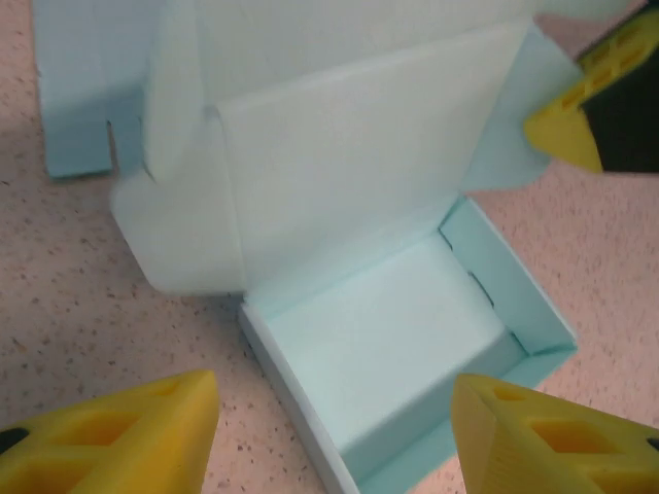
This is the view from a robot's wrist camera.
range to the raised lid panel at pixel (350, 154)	160 mm
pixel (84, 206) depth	236 mm
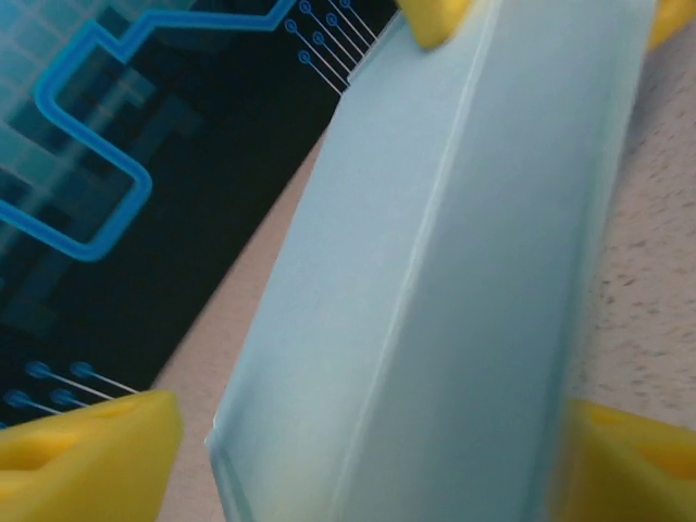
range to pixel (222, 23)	538 mm
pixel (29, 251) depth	465 mm
